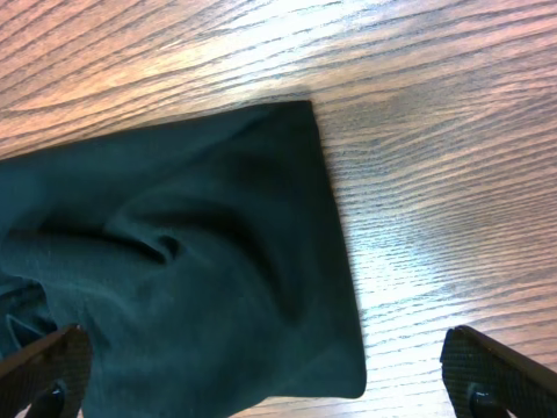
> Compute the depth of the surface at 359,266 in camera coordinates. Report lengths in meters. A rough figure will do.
0.22 m
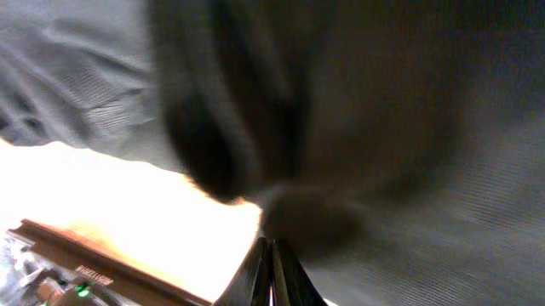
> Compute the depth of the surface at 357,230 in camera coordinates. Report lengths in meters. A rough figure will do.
0.11 m
